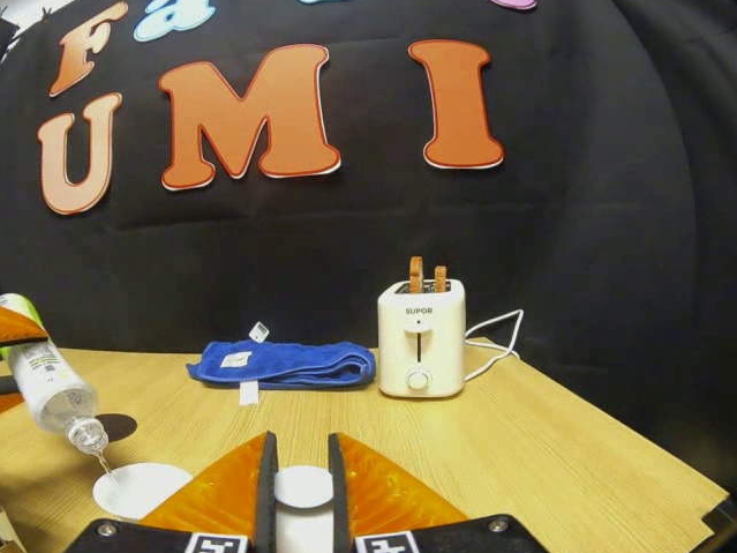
the spot at pixel (69, 192) depth from viewpoint:
25.5 inches
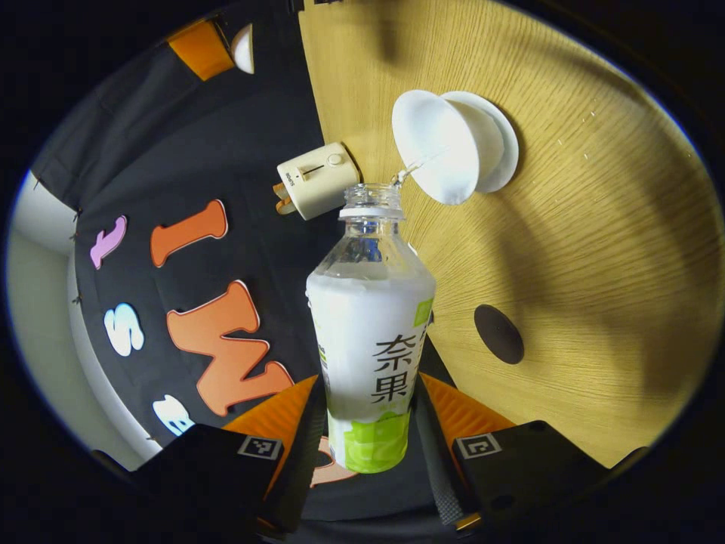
the spot at pixel (555, 313) depth from viewpoint:
5.8 inches
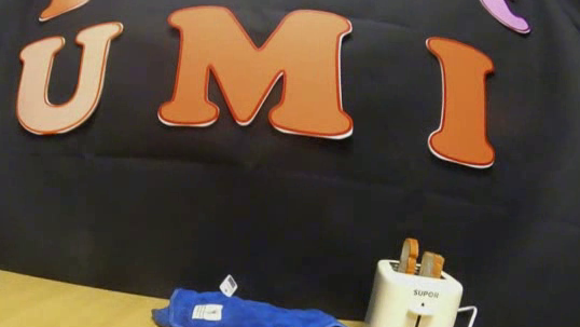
the spot at pixel (247, 200) depth from viewpoint:
25.1 inches
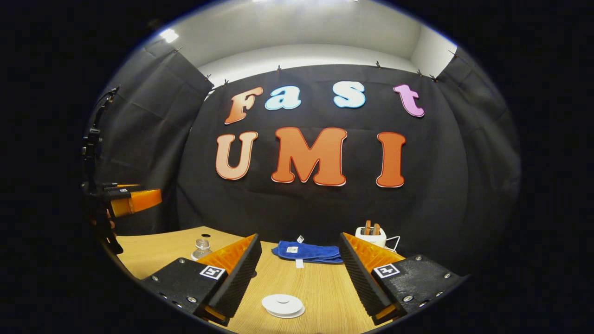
the spot at pixel (353, 67) depth from viewpoint:
30.6 inches
